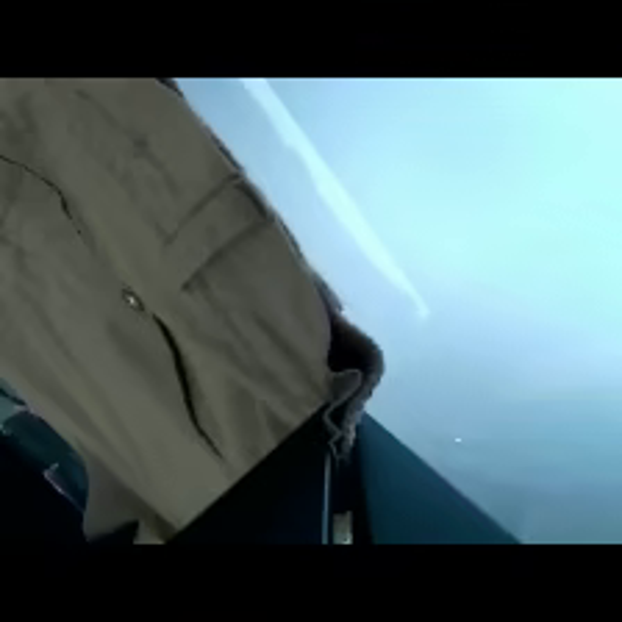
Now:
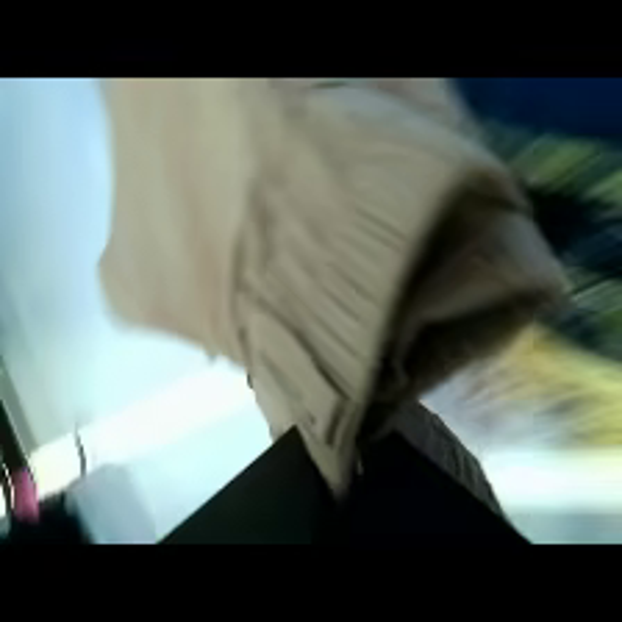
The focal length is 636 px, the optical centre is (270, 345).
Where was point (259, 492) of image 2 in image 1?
on the gripper
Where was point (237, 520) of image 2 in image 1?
on the gripper
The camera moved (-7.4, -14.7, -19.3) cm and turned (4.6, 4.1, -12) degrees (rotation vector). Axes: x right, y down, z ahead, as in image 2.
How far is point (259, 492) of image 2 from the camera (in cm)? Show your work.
Same point in image 1: it moves with the camera, so can't triangulate
Depth by eye ≈ 11.4 cm
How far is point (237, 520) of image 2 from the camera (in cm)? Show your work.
Same point in image 1: it moves with the camera, so can't triangulate
Depth by eye ≈ 10.5 cm
